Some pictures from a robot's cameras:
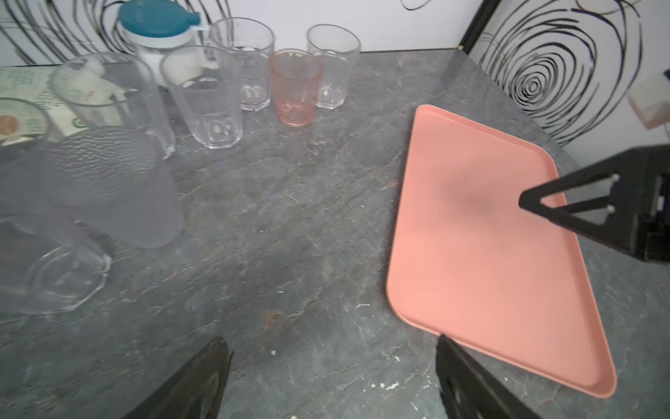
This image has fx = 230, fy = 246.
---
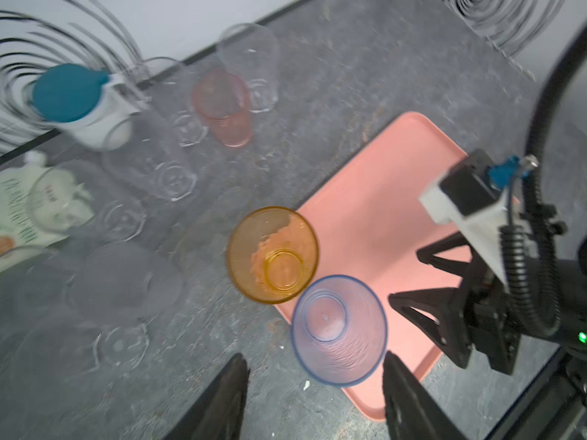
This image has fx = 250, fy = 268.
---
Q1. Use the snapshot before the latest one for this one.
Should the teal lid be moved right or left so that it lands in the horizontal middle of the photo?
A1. right

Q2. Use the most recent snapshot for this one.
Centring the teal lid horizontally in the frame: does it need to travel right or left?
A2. right

